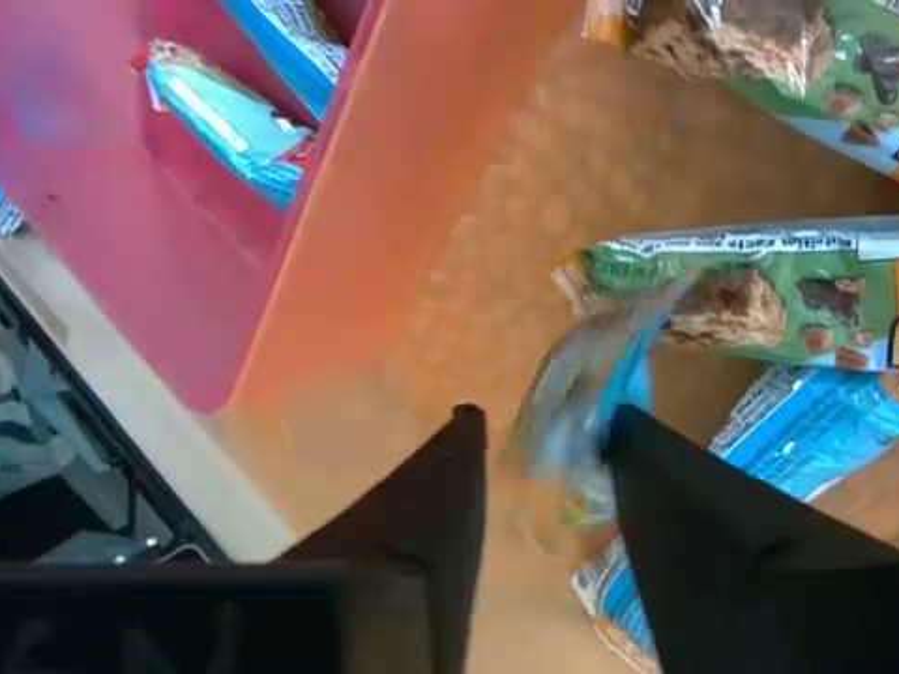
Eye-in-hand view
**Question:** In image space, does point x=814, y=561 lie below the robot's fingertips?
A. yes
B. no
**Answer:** A

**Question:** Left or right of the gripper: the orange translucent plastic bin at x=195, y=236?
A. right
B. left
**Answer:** B

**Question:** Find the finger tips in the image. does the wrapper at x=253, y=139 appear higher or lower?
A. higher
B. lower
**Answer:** A

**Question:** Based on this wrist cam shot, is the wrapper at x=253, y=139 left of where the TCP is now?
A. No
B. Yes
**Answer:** B

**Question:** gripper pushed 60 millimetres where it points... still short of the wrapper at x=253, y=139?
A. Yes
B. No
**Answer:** A

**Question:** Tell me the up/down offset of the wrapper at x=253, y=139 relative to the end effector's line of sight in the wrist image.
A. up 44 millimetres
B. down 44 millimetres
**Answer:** A

